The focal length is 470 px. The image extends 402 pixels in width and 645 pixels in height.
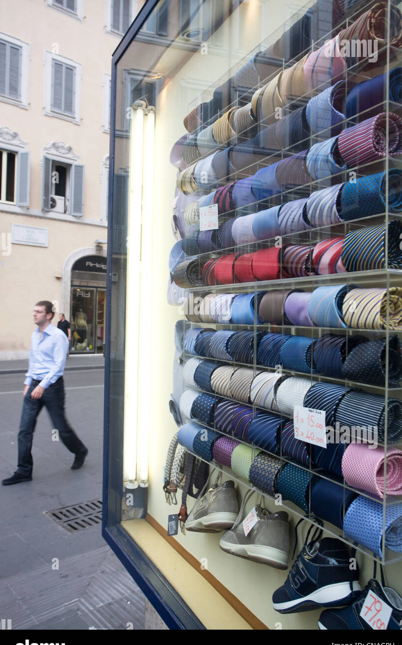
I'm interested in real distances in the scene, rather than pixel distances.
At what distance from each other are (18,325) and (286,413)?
36.1ft

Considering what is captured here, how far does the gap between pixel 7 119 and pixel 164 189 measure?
1038 centimetres

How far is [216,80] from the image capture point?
1.93 m

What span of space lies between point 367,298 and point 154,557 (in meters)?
1.65

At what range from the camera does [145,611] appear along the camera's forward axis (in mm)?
2043

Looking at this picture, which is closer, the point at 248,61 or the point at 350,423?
the point at 350,423

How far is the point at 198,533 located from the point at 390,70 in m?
1.79

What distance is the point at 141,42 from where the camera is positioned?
2177 millimetres

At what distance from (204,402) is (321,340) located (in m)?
0.65

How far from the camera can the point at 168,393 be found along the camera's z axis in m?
2.32

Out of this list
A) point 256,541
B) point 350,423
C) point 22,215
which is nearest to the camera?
point 350,423

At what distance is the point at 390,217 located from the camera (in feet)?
3.50

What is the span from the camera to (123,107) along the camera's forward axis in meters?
2.36

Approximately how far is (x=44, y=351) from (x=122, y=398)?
1681mm

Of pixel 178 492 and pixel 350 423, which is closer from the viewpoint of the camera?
pixel 350 423

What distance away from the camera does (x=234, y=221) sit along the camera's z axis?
157 cm

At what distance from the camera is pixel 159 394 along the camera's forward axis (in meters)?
2.40

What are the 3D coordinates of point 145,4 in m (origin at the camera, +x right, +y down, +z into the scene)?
(-0.23, -1.33, 2.01)

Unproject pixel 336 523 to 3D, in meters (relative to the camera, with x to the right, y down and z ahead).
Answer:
(0.32, 0.47, 1.10)

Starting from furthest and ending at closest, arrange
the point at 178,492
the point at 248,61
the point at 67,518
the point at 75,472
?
the point at 75,472 → the point at 67,518 → the point at 178,492 → the point at 248,61

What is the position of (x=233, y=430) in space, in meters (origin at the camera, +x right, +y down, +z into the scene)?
(0.11, 0.35, 1.53)

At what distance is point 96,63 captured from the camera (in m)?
11.5
